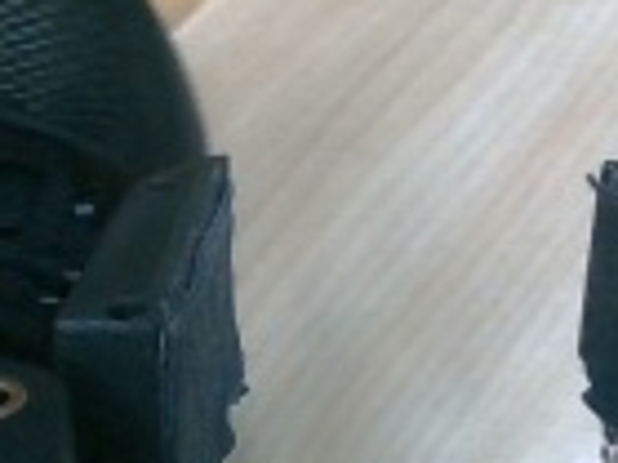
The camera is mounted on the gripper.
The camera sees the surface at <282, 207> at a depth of 10.1 in.
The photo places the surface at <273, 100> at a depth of 10.5 in.
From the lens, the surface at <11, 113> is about 7.1 in away.
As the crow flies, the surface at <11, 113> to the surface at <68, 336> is 4.5 in.
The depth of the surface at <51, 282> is 6.5 in.
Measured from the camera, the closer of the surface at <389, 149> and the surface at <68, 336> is the surface at <68, 336>.
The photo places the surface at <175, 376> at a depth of 3.1 in.
